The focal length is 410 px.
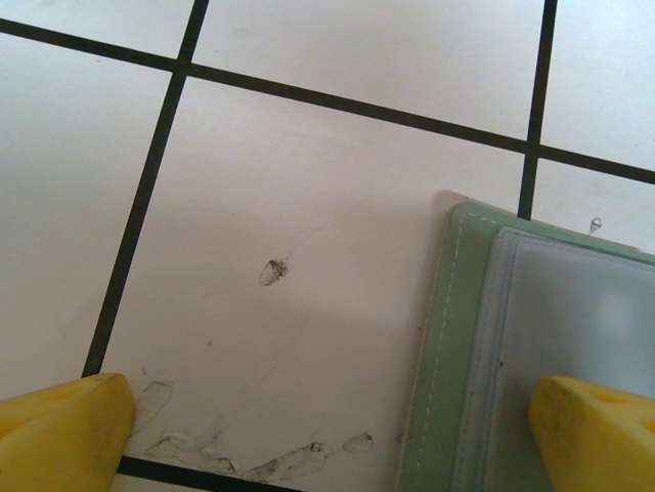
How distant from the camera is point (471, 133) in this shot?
0.369ft

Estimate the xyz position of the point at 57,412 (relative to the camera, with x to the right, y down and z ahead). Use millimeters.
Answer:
(-48, 29, 71)

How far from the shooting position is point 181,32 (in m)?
0.111

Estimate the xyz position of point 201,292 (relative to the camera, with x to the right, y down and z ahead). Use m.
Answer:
(-0.031, 0.011, 0.101)

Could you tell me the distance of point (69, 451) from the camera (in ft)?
0.237

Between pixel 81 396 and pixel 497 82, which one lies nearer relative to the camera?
pixel 81 396

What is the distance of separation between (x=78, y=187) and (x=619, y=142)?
14.9cm

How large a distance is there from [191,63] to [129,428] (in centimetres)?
9.5

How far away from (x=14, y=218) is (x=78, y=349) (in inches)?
1.44

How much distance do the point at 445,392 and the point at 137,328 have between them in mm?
78

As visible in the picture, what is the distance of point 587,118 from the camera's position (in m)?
0.116

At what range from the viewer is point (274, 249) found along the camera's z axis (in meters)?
0.104

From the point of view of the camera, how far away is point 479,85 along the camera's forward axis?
0.377ft

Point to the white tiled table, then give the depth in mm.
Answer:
(308,205), 106 mm

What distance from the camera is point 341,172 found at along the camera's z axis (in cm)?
10.8

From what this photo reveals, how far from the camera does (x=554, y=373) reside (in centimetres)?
10.3
